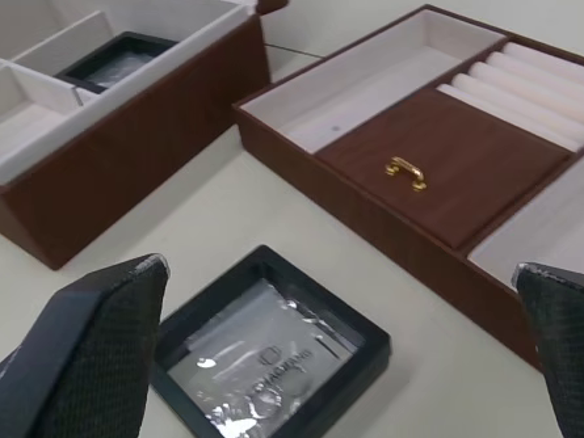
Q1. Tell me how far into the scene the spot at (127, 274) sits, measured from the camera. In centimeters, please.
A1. 8.4 centimeters

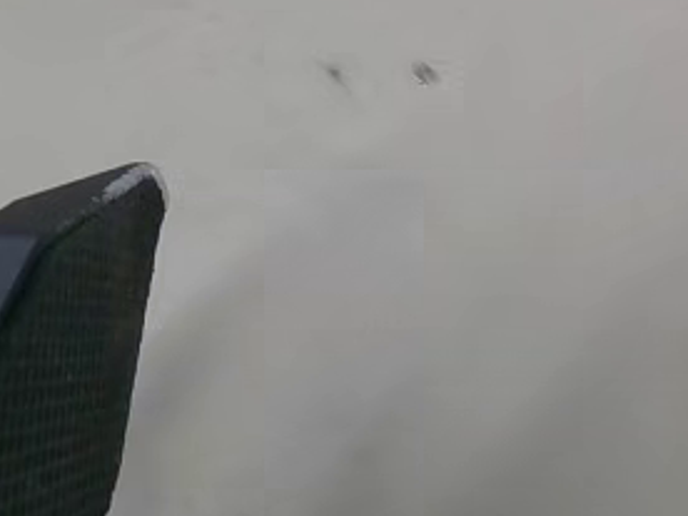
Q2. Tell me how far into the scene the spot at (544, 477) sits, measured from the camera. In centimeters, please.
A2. 12.1 centimeters

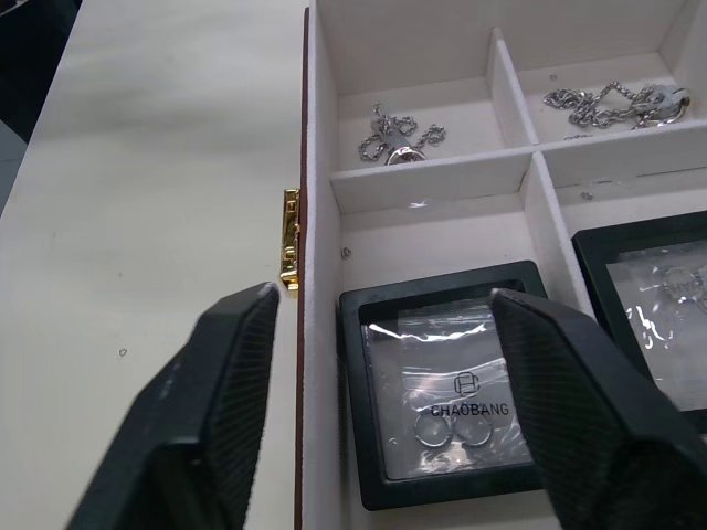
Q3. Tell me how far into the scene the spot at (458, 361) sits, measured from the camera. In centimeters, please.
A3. 14.9 centimeters

